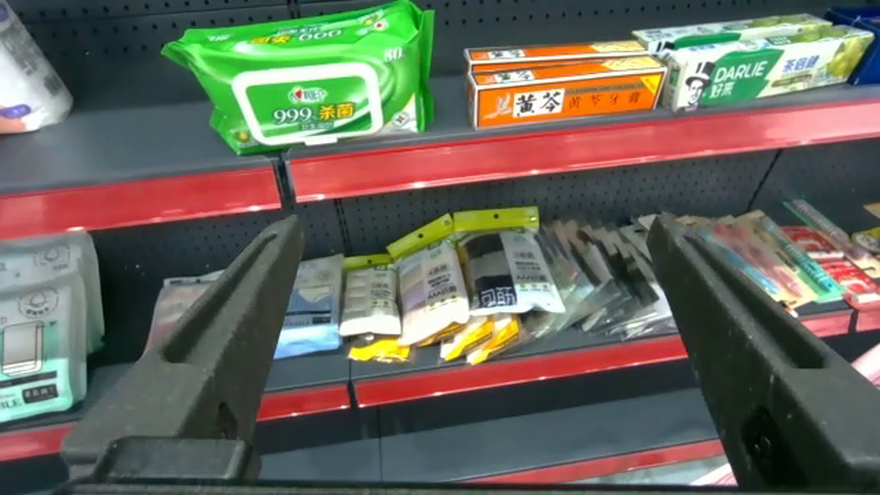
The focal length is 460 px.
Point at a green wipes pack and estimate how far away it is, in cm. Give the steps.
Pixel: (316, 80)
Opposite edges: (208, 92), (429, 63)
Size in pixels = √((429 − 208)² + (92 − 63)²) = 223 px
Actual size ≈ 18.6 cm
Distance = focal length × actual size / size in pixels = 460 × 18.6 / 223 = 38.4 cm
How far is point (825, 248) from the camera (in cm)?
86.9
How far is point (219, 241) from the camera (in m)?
0.828
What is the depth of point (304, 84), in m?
0.366
